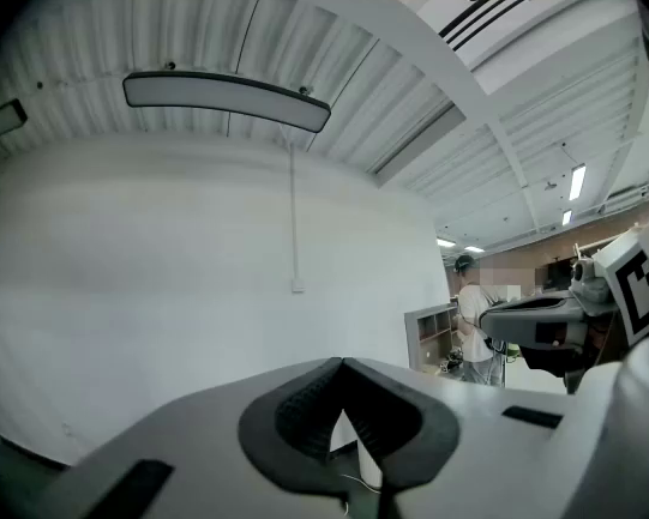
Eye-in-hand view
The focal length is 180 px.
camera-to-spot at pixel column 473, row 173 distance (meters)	1.77
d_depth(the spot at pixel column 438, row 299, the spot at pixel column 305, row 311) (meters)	0.71
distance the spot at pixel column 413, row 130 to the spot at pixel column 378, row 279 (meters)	1.41
